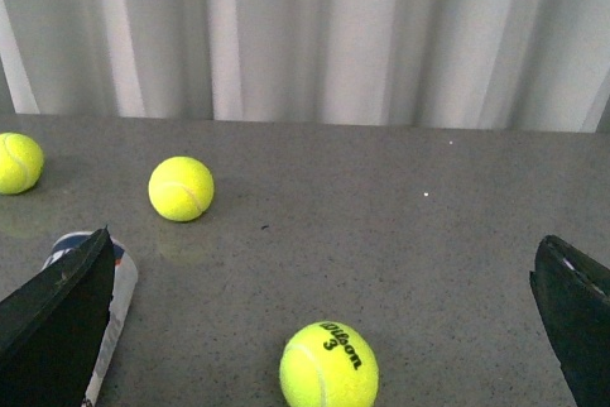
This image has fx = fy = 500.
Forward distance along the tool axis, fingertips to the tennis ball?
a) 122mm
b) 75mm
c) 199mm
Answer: a
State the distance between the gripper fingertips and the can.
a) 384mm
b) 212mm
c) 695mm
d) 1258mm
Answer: a
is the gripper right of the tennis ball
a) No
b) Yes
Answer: a
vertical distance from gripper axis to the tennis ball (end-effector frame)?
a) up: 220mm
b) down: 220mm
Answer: b
